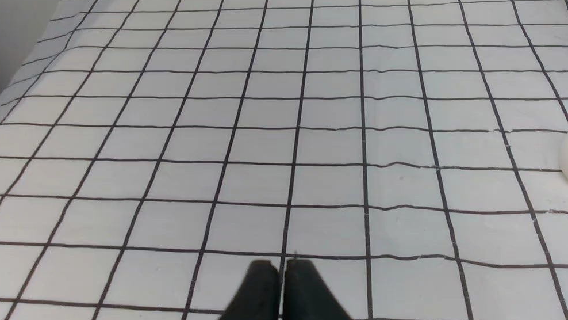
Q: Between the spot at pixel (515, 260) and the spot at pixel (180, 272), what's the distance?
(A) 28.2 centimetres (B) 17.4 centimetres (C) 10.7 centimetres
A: B
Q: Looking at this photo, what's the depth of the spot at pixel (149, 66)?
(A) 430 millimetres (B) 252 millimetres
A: A
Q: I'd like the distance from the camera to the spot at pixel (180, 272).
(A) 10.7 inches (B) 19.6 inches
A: A
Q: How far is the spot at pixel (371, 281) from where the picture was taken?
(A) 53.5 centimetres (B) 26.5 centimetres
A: B
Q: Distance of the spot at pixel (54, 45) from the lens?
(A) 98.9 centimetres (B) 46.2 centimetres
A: B
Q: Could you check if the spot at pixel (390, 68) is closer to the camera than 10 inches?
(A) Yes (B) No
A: B
